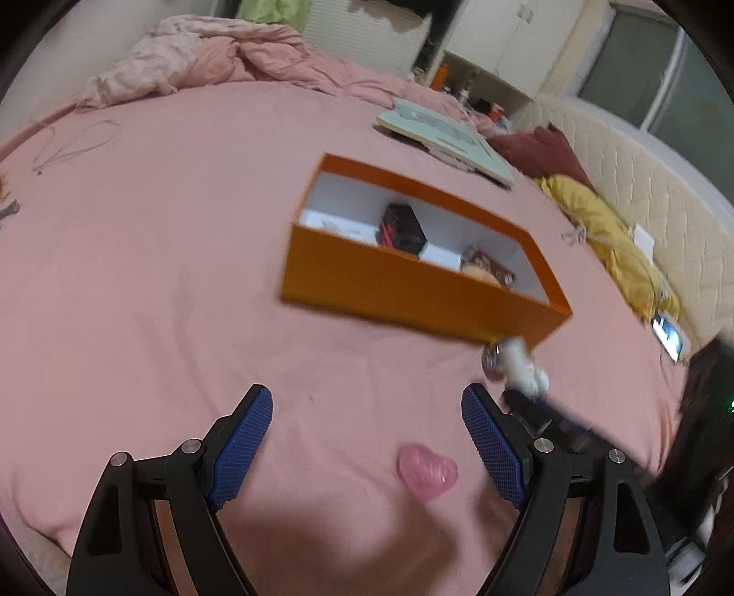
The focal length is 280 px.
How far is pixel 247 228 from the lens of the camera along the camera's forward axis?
0.234 meters

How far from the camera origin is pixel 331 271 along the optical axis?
0.176 metres

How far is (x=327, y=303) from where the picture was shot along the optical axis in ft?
0.652

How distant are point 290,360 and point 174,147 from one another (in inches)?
15.08

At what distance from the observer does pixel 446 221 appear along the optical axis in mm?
284

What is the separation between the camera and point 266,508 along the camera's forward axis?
4.35 inches

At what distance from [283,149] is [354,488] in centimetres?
42.8

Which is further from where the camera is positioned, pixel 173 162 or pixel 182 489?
pixel 173 162

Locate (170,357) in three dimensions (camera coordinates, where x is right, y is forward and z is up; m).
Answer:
(-0.120, 0.142, -0.027)

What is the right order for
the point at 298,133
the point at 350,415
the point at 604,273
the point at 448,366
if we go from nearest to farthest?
1. the point at 350,415
2. the point at 448,366
3. the point at 298,133
4. the point at 604,273

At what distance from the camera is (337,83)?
2.642 feet

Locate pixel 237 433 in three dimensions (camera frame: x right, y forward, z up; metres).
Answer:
(-0.041, 0.078, -0.039)

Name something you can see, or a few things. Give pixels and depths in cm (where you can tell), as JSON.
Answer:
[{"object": "lit phone", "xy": [670, 337]}, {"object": "orange box", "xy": [403, 284], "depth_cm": 18.3}, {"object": "brown packet", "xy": [487, 265], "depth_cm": 27.3}, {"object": "crumpled pink quilt", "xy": [206, 60]}, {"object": "pale green flat box", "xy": [445, 133]}]

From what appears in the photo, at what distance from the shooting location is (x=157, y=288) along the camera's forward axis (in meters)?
0.165

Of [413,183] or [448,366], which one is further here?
[413,183]

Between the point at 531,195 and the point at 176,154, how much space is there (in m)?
0.872

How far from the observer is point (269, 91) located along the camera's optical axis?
627mm

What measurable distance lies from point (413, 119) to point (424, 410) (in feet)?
2.576
